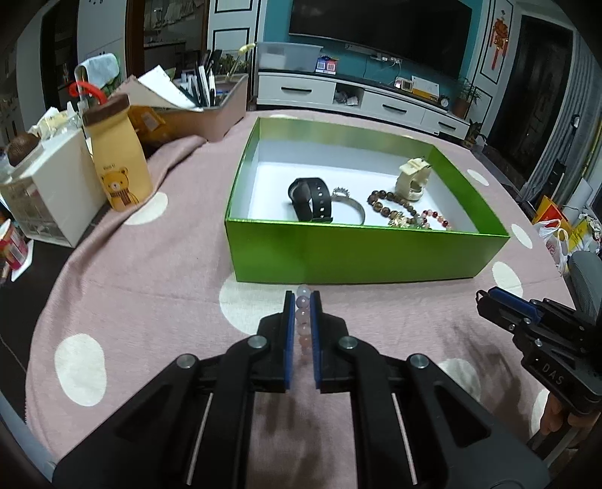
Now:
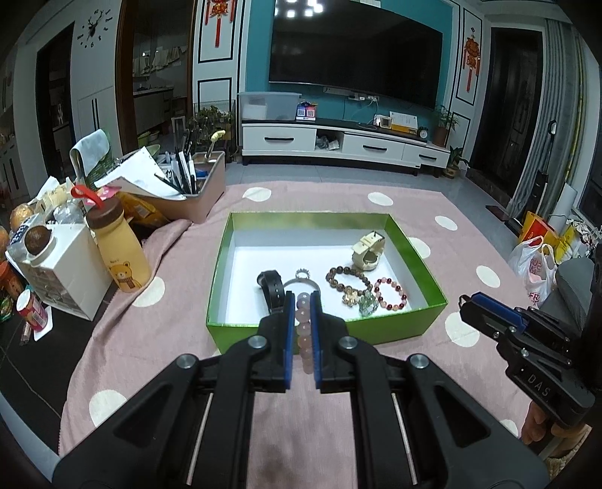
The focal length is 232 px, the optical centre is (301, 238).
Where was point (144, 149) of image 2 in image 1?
[158, 68]
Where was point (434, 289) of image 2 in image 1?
[493, 221]
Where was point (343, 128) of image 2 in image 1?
[363, 84]
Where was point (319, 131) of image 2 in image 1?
[338, 85]
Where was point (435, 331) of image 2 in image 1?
[484, 277]
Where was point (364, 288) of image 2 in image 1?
[410, 217]
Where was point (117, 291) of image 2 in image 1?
[109, 211]
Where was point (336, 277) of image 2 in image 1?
[379, 201]
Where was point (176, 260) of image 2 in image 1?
[185, 175]
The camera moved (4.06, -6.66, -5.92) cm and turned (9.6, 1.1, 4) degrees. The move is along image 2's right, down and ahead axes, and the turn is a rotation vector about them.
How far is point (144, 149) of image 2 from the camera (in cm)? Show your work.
In image 1: (158, 68)
Lens distortion: too large to triangulate
Depth ≈ 41.1 cm
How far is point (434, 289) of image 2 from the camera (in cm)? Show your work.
In image 1: (493, 221)
Lens distortion: too large to triangulate
Depth ≈ 26.0 cm
